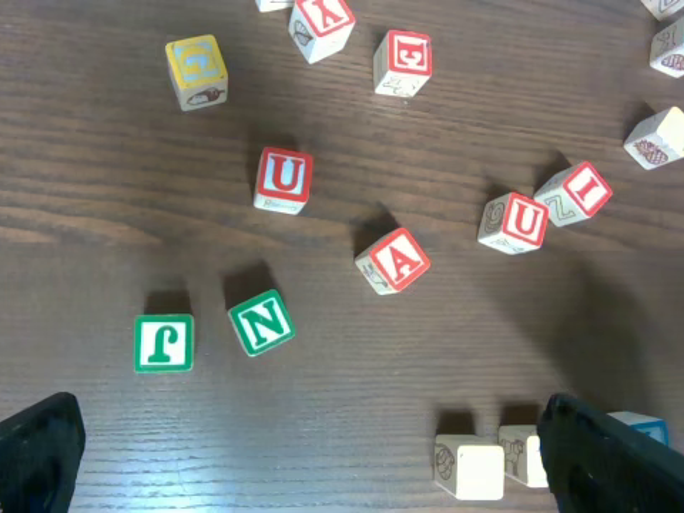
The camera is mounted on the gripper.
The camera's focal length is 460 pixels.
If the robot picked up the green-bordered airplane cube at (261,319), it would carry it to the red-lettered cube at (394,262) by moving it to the right in the frame.
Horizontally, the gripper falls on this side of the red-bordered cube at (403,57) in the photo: left
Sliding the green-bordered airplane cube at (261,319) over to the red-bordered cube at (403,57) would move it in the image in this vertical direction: up.
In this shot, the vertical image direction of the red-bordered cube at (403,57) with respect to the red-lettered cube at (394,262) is up.
